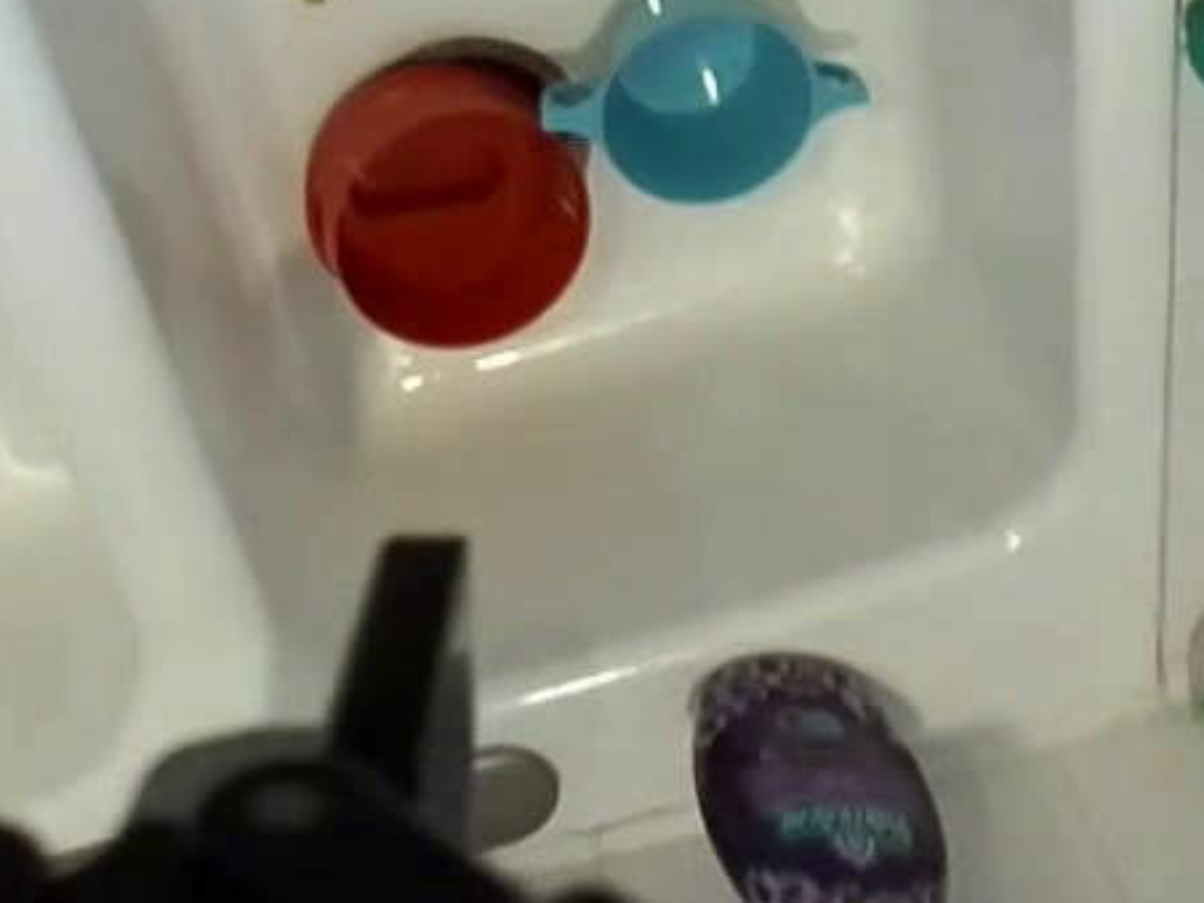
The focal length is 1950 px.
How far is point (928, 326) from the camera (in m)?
0.935
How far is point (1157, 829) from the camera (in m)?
0.884
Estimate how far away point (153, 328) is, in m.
0.739
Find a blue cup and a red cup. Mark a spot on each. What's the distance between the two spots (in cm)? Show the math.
Blue cup: at (707, 97), depth ≈ 86.6 cm
Red cup: at (448, 182), depth ≈ 90.8 cm
Gap across the image ≈ 12.3 cm
Depth gap = 90.8 - 86.6 = 4.2 cm
Straight-line distance = √(gap across the image² + depth gap²) = √(12.3² + 4.2²) = 13.0 cm
